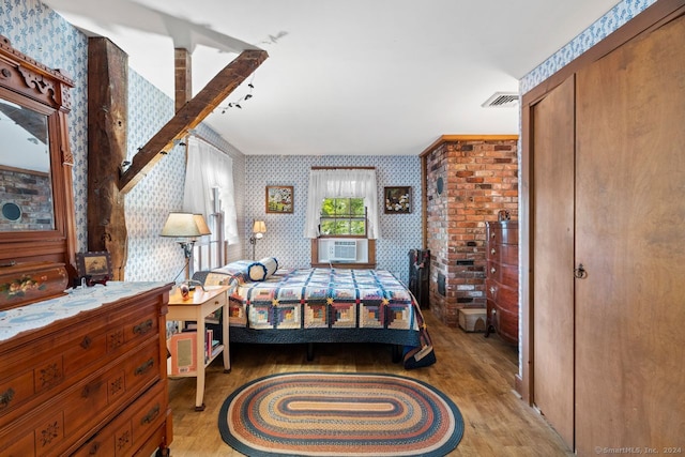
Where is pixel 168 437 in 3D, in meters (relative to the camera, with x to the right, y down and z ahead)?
(-0.92, 1.11, 1.54)

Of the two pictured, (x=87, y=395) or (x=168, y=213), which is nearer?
(x=87, y=395)

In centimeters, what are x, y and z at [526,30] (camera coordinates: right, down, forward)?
(104, -112, 165)

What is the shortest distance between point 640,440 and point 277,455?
1.72m

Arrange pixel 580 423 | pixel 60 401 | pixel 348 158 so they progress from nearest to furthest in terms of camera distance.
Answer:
pixel 60 401 < pixel 580 423 < pixel 348 158

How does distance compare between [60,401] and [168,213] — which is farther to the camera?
[168,213]

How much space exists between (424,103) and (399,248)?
8.77ft

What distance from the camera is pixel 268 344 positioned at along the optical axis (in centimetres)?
284

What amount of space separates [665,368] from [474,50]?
1876mm

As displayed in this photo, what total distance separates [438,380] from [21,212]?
276 centimetres

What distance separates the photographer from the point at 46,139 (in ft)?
4.43

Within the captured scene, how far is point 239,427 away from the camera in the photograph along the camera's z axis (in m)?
1.82

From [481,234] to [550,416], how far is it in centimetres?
224

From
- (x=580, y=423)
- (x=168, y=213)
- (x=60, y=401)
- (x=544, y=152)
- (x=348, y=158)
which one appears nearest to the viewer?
(x=60, y=401)

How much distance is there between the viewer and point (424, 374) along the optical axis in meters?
2.49

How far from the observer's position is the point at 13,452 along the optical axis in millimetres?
858

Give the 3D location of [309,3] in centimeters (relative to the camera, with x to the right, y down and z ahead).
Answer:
(-16, -110, 143)

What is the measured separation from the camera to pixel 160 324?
5.02 ft

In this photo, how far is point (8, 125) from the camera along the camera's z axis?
1202mm

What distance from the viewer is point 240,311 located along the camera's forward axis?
267cm

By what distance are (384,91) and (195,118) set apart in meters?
1.48

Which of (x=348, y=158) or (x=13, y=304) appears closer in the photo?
(x=13, y=304)

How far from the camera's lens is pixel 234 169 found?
4387 millimetres
